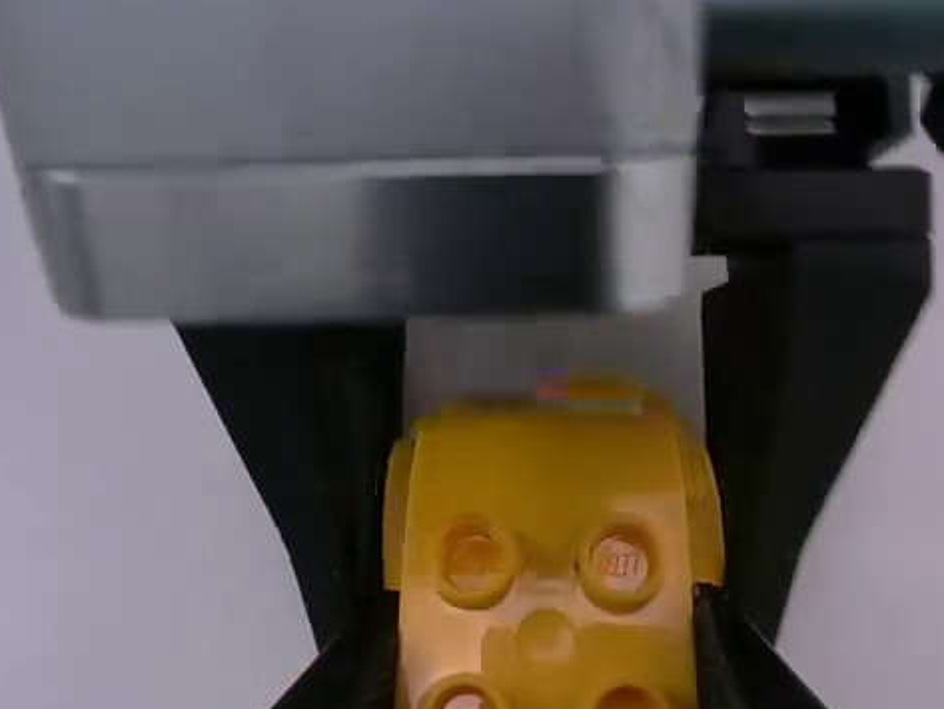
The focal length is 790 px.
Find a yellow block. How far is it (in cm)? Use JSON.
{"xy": [551, 520], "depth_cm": 8.7}
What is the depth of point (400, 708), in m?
0.081
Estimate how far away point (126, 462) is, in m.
0.163
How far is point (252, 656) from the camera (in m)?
0.143
